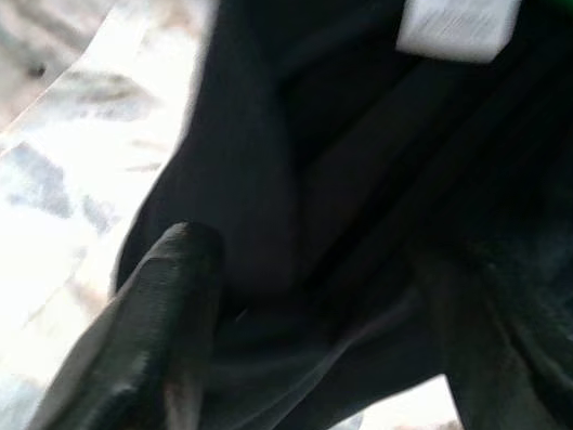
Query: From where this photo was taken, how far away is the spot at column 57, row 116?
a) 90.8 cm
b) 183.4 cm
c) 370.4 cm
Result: a)
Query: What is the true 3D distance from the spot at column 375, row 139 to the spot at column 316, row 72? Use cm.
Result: 2.2 cm
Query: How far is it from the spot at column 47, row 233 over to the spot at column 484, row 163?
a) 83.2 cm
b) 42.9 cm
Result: a)
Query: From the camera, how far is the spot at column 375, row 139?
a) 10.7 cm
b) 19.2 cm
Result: a)
